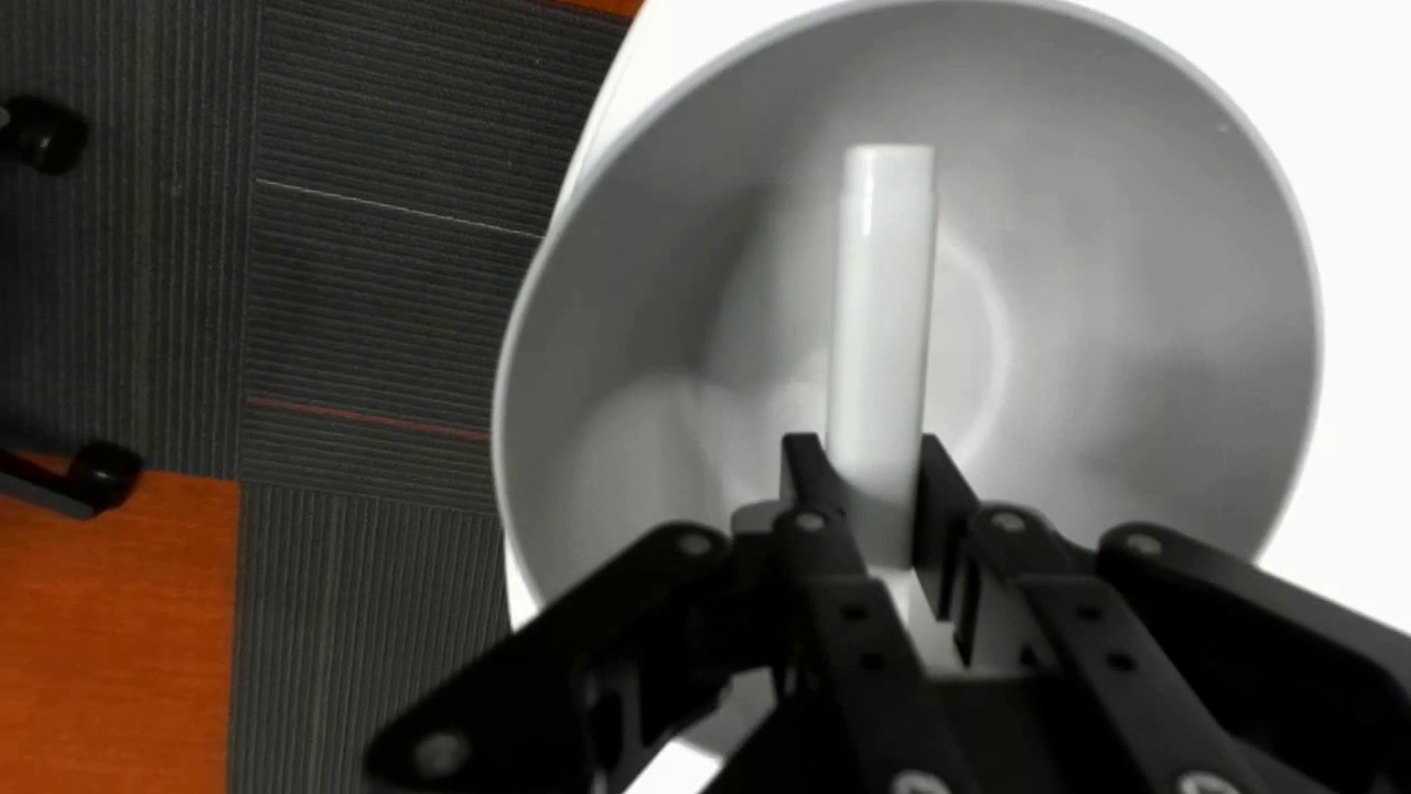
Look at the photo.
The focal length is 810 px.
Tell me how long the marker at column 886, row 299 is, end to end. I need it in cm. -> 6.7
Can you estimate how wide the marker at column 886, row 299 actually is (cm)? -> 1.8
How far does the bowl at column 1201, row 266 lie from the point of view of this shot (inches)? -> 7.1
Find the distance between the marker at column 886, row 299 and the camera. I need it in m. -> 0.144
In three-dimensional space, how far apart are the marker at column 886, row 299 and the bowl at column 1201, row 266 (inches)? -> 3.4
